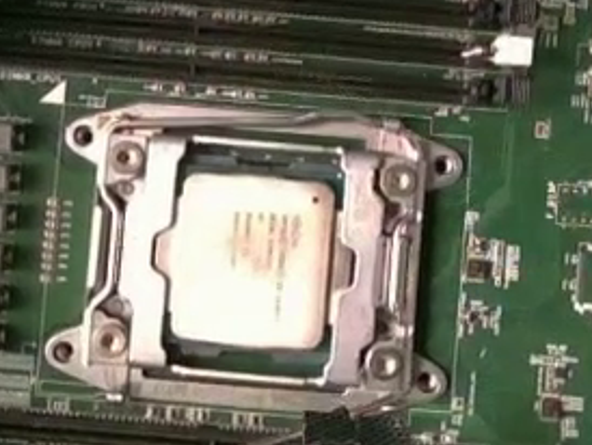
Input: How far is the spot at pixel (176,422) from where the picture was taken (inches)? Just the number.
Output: 8.9
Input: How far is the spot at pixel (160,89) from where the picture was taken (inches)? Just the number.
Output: 8.7
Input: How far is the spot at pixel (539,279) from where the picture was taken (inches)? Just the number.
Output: 8.9
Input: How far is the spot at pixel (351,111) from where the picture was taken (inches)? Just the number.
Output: 8.7
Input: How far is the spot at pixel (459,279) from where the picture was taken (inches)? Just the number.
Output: 8.9
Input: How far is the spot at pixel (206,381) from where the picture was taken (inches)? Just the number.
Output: 8.8
